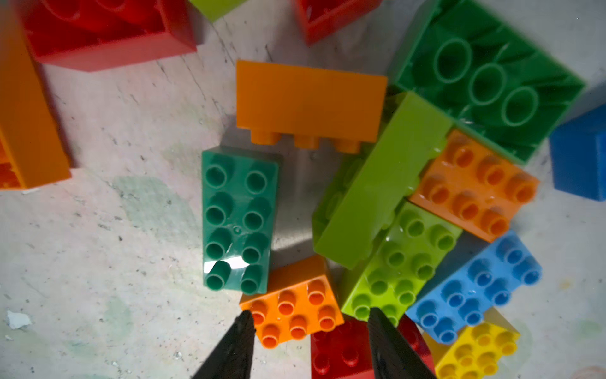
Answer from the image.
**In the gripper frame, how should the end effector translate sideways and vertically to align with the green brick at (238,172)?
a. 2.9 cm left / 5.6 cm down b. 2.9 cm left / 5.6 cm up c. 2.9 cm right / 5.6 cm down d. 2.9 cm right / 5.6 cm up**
b

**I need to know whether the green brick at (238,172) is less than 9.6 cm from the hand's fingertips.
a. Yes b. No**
a

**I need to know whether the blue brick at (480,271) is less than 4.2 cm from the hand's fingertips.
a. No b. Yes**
a

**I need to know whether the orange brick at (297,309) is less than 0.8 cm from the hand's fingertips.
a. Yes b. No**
b

